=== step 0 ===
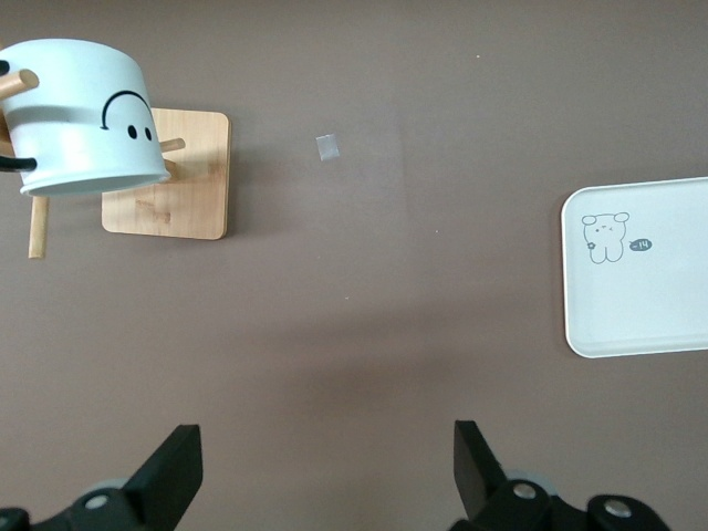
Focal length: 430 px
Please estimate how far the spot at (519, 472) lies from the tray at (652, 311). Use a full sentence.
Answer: The tray at (652, 311) lies at a distance from the spot at (519, 472) of about 277 mm.
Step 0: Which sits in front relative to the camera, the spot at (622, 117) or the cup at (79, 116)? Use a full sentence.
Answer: Measured from the camera, the closer of the spot at (622, 117) and the cup at (79, 116) is the cup at (79, 116).
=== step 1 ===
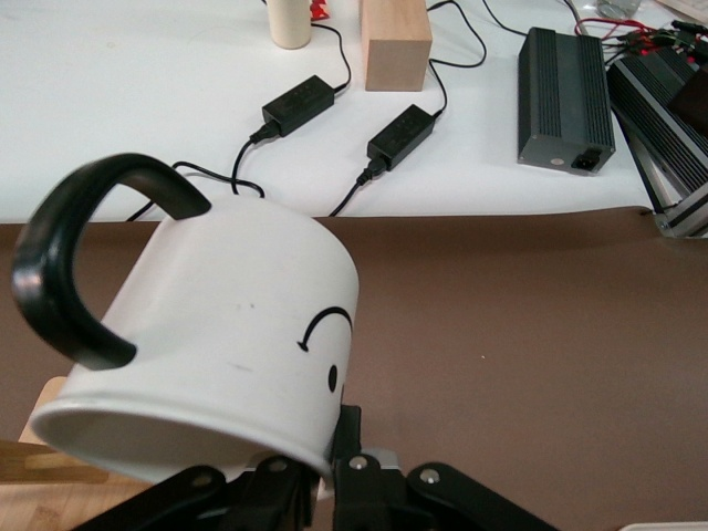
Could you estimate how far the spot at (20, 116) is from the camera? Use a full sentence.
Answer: From the viewpoint of this photo, the spot at (20, 116) is 627 mm away.
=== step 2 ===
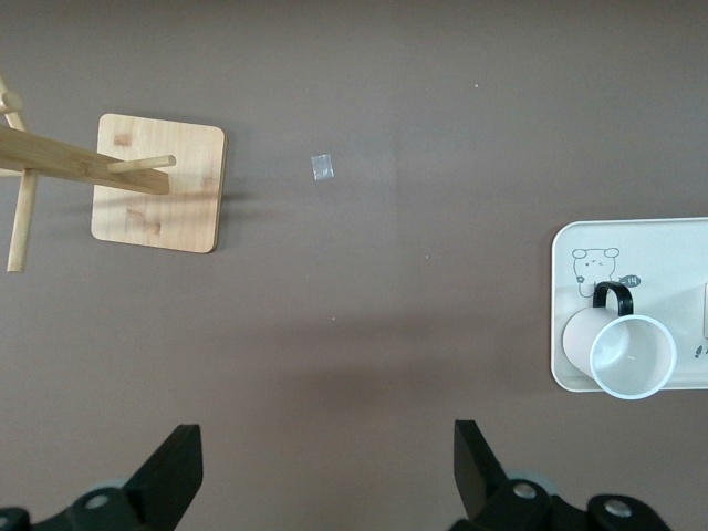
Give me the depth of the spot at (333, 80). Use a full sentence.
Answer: From the viewpoint of this photo, the spot at (333, 80) is 533 mm away.
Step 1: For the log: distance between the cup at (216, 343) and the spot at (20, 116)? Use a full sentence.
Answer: The direct distance between the cup at (216, 343) and the spot at (20, 116) works out to 736 mm.
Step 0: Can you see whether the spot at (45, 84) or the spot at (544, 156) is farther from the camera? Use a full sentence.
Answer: Of the spot at (45, 84) and the spot at (544, 156), the one farther from the camera is the spot at (544, 156).
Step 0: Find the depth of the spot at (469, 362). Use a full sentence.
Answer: The distance from the camera to the spot at (469, 362) is 566 mm.
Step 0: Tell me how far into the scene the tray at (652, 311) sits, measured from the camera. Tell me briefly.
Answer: The depth of the tray at (652, 311) is 551 mm.
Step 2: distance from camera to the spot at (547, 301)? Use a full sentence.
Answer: The camera is separated from the spot at (547, 301) by 551 mm.
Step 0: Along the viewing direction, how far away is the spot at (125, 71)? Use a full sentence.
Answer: The spot at (125, 71) has a depth from the camera of 290 mm.
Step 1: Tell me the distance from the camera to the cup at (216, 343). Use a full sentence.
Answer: The camera sees the cup at (216, 343) at a depth of 108 mm.
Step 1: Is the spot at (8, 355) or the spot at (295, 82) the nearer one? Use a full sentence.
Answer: Between the spot at (295, 82) and the spot at (8, 355), the nearer to the camera turns out to be the spot at (8, 355).
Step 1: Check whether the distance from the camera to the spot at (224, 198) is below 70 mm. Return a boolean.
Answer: false
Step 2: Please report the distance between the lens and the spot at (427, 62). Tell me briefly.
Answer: The camera depth at the spot at (427, 62) is 528 mm.
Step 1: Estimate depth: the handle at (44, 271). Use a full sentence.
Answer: The distance from the camera to the handle at (44, 271) is 83 mm.
